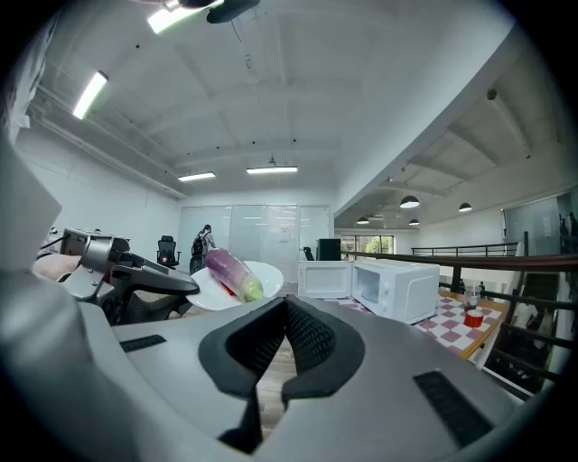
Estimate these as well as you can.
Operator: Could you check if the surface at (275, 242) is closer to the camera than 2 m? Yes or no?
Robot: No
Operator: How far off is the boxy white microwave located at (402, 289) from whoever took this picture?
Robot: 0.41 m
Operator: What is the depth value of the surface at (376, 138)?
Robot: 1.69 m
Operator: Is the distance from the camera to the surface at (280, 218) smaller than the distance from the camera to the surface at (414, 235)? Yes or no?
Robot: Yes
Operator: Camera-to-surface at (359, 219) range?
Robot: 5.43 m
